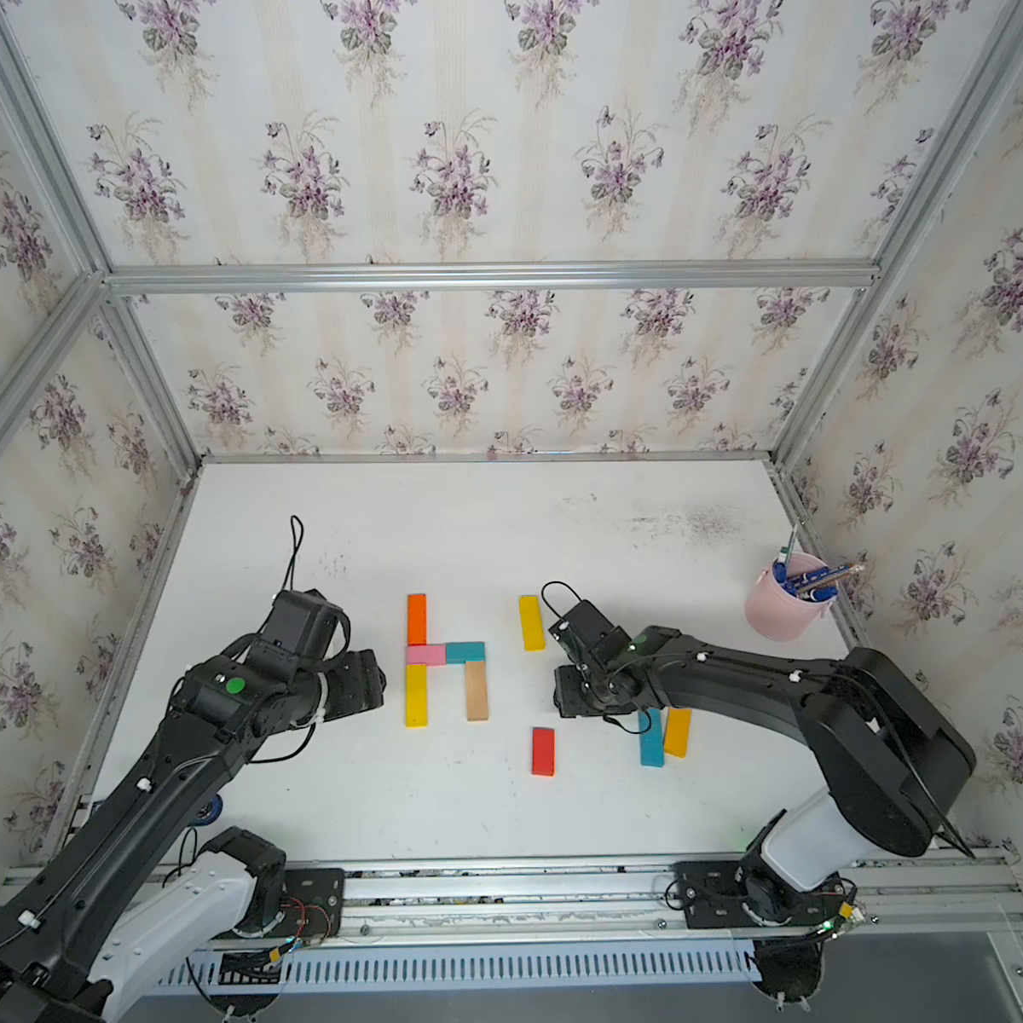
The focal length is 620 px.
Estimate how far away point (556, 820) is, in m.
0.818
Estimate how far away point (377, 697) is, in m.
0.688
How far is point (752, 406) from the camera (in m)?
1.203
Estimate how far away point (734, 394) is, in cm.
117.5
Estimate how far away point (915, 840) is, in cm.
44.6
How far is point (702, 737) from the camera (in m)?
0.871
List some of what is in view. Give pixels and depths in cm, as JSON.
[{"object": "pink block", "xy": [415, 652], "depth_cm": 96.8}, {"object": "yellow block left group", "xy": [417, 676], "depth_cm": 93.3}, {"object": "natural wood block", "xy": [477, 679], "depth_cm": 92.5}, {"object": "aluminium front rail", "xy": [906, 893], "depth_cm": 77.2}, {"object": "red block", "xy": [542, 739], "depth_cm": 86.9}, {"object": "white vent grille", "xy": [185, 969], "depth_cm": 70.2}]
